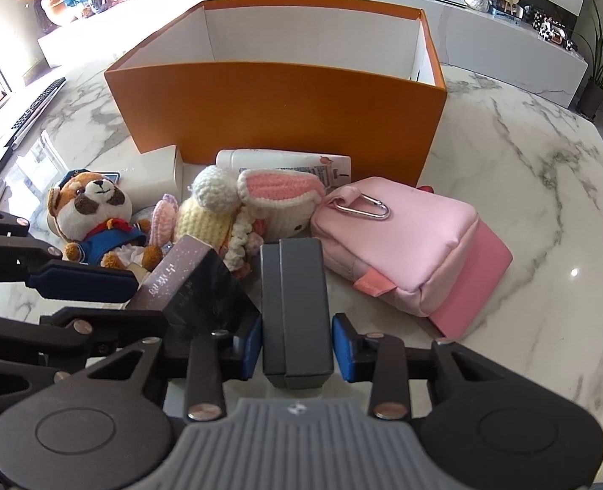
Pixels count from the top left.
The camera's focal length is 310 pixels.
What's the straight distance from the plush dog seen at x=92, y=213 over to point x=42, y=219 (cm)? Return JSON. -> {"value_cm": 18.2}
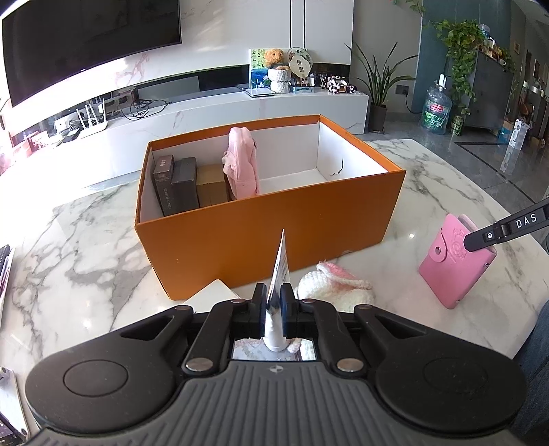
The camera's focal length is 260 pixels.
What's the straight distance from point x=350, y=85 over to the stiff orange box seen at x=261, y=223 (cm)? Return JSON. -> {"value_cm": 171.2}
